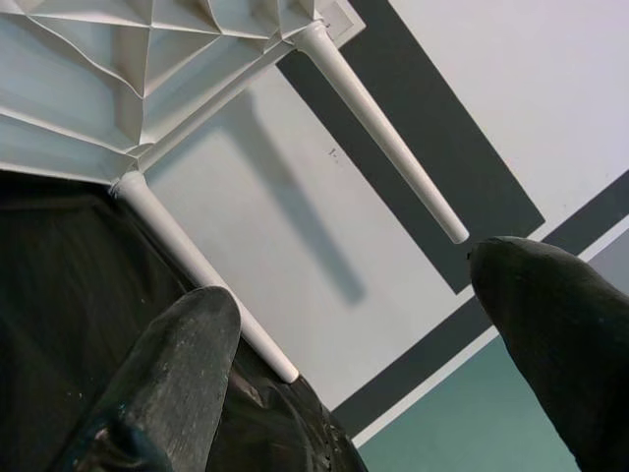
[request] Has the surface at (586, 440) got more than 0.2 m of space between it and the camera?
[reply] No.
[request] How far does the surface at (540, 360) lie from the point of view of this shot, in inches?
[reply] 2.9 in.
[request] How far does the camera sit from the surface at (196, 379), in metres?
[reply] 0.074 m.
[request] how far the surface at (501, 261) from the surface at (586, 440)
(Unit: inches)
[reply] 1.4 in.
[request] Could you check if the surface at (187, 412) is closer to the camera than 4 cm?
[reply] No.
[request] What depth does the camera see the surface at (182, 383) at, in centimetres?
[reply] 6.8 cm.
